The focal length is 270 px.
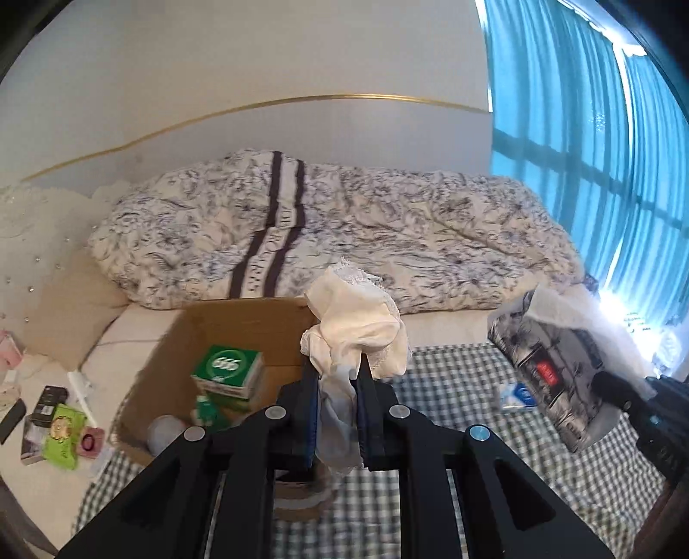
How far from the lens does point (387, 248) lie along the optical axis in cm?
69.3

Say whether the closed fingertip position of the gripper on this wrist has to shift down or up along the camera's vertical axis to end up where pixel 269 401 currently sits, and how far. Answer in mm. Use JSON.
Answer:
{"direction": "down", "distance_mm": 138}

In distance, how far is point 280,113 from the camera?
40.00 inches

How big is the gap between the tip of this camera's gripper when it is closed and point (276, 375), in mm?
348

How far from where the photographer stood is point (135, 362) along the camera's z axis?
463 mm

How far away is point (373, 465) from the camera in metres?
0.06

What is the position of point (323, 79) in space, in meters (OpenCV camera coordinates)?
(-0.051, -0.996, 0.925)

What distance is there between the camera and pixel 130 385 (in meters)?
0.41

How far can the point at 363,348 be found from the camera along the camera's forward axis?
0.359 ft

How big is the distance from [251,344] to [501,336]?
1.251ft

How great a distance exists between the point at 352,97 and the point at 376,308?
1.25 metres

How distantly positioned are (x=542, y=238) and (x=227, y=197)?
994mm

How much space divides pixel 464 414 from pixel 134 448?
1.460ft

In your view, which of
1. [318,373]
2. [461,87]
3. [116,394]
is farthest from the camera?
[461,87]

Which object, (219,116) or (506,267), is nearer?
(506,267)

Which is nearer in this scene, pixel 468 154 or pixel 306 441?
pixel 306 441

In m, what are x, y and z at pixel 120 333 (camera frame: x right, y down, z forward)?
(-0.585, 0.106, 0.547)

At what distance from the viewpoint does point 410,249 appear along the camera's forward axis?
0.68m

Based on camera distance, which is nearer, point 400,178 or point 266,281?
point 266,281

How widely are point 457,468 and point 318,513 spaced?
0.25 meters

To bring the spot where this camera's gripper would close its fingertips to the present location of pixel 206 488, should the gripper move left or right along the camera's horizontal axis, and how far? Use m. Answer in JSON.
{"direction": "left", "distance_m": 0.034}

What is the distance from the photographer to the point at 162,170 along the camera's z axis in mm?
1131

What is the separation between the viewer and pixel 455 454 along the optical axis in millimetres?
61

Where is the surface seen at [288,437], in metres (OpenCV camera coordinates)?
(-0.014, 0.043, 0.071)

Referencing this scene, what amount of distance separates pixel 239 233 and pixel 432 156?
3.188 ft

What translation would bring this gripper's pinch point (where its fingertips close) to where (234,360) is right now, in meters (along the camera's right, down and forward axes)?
(-0.150, 0.064, 0.244)

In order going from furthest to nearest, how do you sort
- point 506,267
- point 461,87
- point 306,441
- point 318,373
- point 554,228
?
point 461,87 > point 554,228 > point 506,267 > point 318,373 > point 306,441
